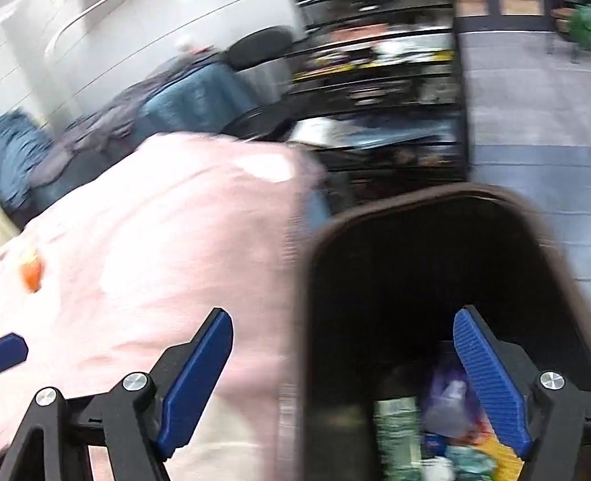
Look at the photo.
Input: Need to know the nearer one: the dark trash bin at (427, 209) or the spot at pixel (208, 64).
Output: The dark trash bin at (427, 209).
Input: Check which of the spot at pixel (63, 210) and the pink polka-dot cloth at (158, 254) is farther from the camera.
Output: The spot at pixel (63, 210).
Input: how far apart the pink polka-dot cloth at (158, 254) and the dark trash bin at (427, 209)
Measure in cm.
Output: ~23.7 centimeters.
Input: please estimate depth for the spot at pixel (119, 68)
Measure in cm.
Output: ~163.6 centimeters.
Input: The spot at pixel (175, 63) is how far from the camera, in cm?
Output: ~114.5 centimeters.
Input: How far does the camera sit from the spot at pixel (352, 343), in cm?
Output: ~35.6 centimeters.
